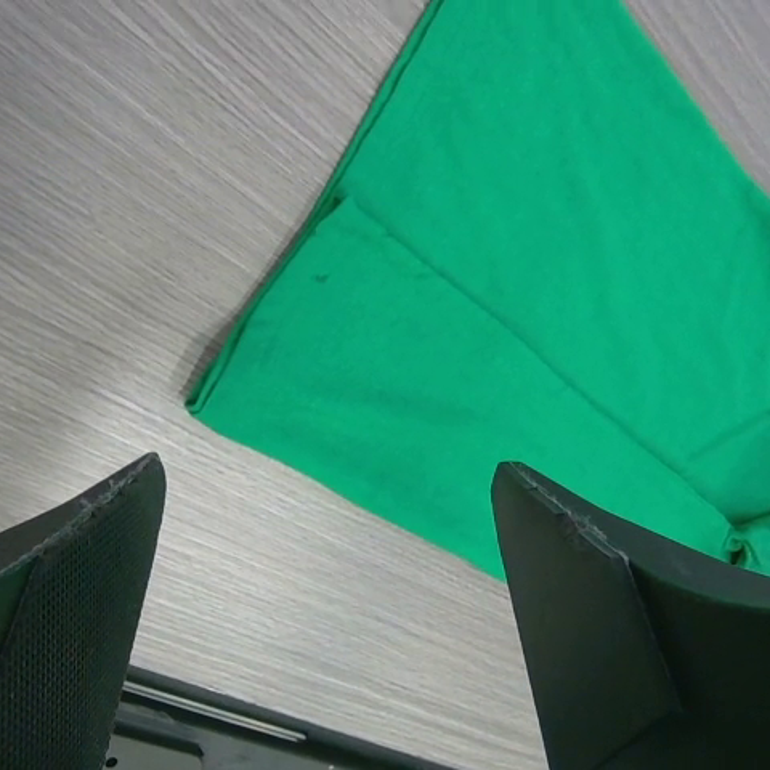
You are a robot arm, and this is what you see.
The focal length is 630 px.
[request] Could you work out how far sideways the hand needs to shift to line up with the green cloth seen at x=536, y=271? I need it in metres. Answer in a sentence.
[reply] For the fingers to line up with the green cloth seen at x=536, y=271, the hand should shift 0.113 metres to the right.
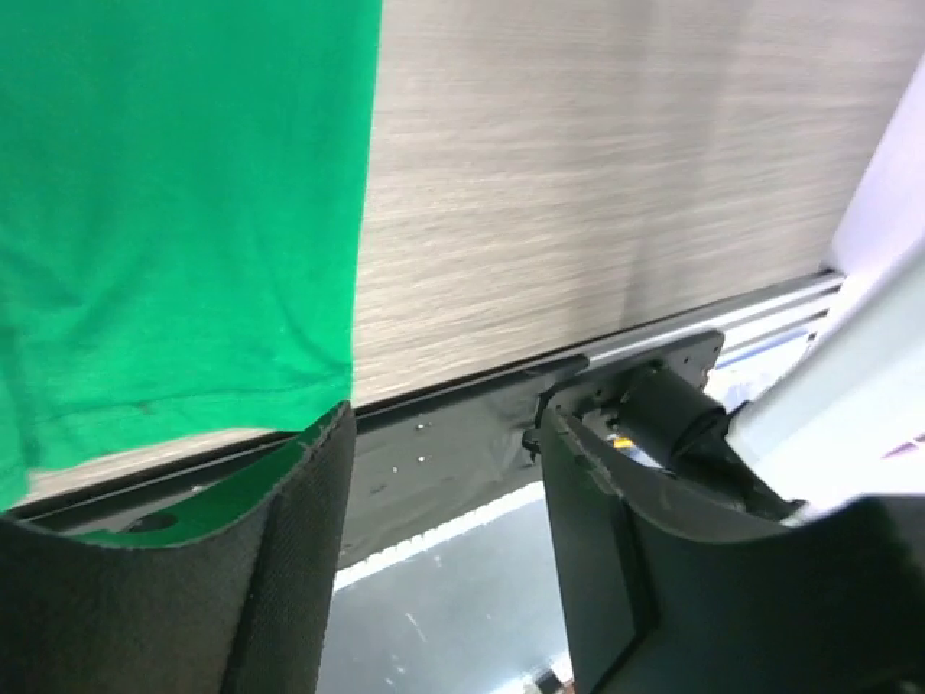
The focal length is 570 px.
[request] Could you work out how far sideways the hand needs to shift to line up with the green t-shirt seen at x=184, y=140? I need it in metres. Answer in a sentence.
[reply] For the fingers to line up with the green t-shirt seen at x=184, y=140, the hand should shift 0.091 metres to the left.
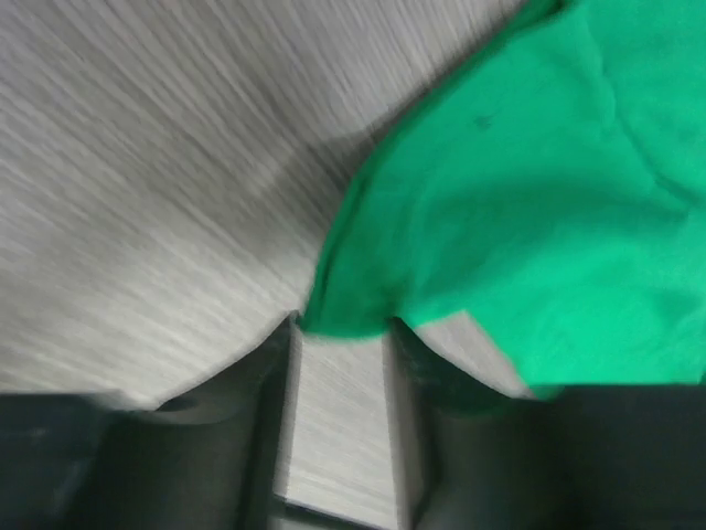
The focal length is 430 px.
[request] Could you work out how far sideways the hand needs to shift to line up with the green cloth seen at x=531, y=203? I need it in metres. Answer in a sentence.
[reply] For the fingers to line up with the green cloth seen at x=531, y=203, the hand should shift 0.073 metres to the right.
